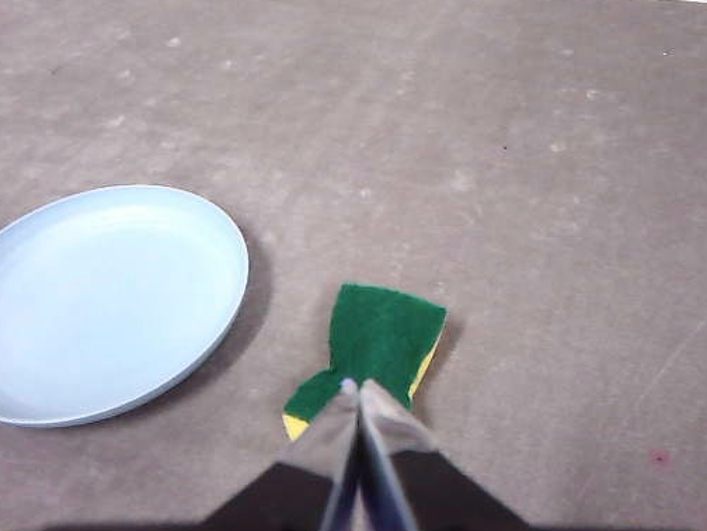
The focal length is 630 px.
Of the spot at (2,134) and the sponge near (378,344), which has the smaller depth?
the sponge near (378,344)
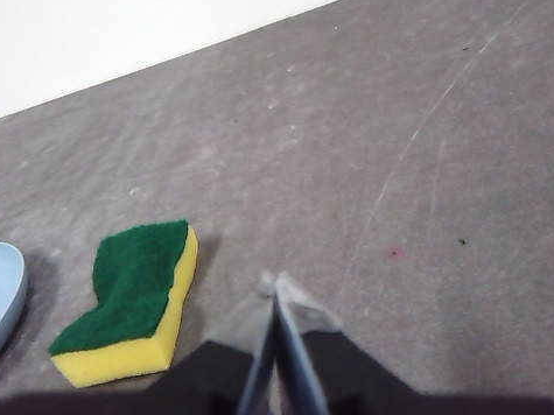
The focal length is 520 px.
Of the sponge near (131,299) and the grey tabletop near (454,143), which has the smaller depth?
the sponge
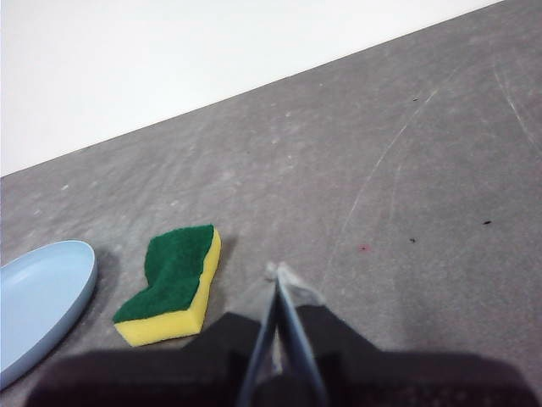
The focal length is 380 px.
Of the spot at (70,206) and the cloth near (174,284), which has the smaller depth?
the cloth near (174,284)
